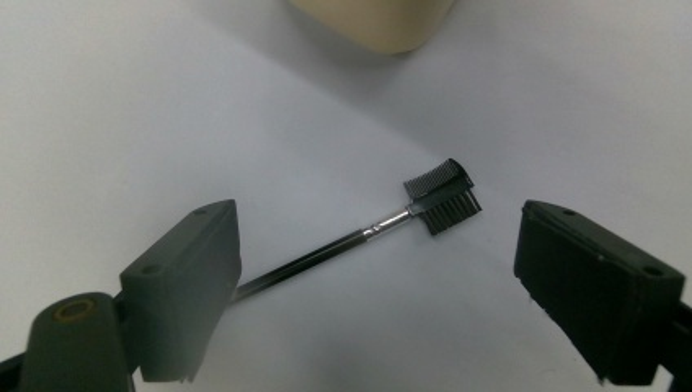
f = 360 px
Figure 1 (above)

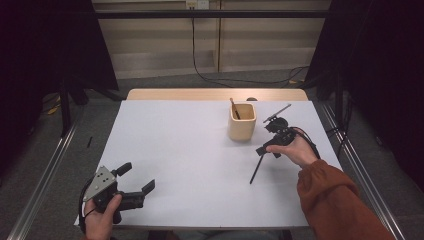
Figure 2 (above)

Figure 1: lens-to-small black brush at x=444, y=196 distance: 14.8 cm
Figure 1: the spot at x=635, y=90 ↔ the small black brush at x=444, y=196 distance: 9.4 cm
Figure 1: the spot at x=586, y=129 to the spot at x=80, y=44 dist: 23.4 cm
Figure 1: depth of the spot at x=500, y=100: 15.3 cm
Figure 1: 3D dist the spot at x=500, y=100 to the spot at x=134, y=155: 16.5 cm
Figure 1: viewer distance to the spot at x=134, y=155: 16.1 cm
